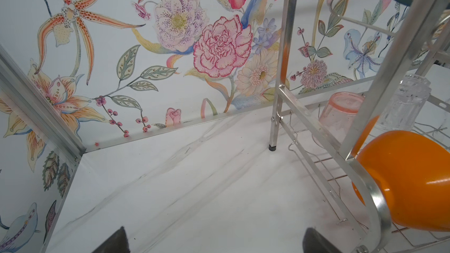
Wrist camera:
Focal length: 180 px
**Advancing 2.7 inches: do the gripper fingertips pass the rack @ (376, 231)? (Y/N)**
Y.

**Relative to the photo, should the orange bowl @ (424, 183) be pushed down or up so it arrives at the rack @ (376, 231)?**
down

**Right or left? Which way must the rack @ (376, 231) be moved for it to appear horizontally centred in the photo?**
left

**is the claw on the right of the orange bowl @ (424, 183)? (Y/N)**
N.

